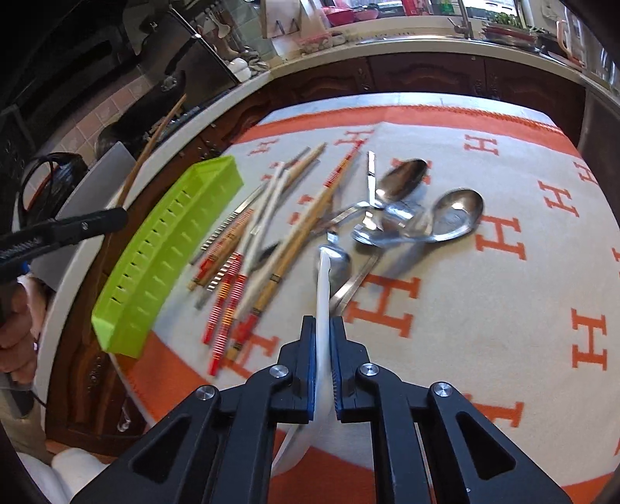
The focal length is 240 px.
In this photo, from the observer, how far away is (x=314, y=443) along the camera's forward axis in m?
0.114

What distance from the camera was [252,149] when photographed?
379 mm

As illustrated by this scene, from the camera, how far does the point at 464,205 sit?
0.518 feet

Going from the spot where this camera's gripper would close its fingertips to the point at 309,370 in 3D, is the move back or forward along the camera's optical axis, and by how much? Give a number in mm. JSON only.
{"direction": "back", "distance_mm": 49}

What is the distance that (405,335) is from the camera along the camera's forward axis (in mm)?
136

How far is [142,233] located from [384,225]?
31.9cm

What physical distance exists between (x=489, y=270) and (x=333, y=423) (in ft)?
0.470

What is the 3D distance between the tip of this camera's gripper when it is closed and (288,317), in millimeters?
48

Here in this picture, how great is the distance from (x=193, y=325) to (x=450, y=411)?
0.214 meters

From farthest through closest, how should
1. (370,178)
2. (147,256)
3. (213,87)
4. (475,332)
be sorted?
(213,87) > (147,256) > (370,178) > (475,332)

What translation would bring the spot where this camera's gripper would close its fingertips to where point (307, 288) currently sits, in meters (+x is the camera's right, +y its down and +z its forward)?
(-0.010, -0.018, 0.050)

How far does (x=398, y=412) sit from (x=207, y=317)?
189 mm

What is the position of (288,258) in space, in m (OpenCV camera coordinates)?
(-0.026, -0.005, 0.198)

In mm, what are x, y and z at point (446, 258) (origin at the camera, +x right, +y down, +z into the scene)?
(91, -4, 154)

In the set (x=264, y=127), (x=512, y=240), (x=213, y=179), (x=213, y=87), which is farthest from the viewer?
(x=213, y=87)

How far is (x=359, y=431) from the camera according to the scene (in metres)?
0.111

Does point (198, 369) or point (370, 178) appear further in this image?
point (370, 178)

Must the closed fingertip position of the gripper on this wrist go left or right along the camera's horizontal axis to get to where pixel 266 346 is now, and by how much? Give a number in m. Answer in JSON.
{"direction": "left", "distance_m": 0.040}

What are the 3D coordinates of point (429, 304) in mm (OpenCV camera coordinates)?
(71, 26, 141)

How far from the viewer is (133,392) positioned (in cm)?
17.5

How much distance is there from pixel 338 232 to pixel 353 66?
0.703 metres

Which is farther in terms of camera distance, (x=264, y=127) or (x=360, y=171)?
(x=264, y=127)

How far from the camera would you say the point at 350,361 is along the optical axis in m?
0.085

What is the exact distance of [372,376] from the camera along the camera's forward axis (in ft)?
0.239

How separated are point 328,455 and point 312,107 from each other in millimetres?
545

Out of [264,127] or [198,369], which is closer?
[198,369]

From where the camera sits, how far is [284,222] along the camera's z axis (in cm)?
23.1
